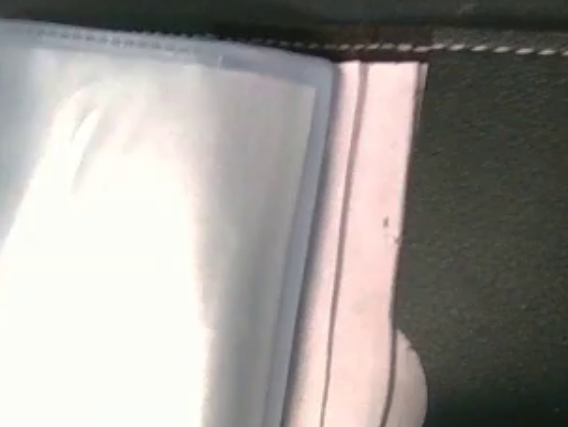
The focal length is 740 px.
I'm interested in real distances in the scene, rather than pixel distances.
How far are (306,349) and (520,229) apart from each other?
3.6cm

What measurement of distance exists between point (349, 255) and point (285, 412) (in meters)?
0.026

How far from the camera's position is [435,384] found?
0.338 ft

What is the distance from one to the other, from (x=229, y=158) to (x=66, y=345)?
0.134 feet

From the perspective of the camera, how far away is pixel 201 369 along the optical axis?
0.110m

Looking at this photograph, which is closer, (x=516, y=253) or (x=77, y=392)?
(x=516, y=253)

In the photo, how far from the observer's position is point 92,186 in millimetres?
118

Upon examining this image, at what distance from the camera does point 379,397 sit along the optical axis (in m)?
0.105

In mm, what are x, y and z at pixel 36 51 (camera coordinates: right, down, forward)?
(-38, -25, 122)

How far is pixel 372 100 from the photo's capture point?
0.110 meters

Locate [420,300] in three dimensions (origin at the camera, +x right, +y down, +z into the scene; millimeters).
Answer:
(20, 13, 105)

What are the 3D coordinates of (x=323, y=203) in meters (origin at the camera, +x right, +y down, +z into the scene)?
(0.006, -0.001, 0.108)

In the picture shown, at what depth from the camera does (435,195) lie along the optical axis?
10.5 centimetres

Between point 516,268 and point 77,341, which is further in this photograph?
point 77,341

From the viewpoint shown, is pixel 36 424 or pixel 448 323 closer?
pixel 448 323

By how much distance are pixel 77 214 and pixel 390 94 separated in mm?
52

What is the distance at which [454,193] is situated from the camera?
0.338ft

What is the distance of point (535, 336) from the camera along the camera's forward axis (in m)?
0.095

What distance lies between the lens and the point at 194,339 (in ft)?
0.364
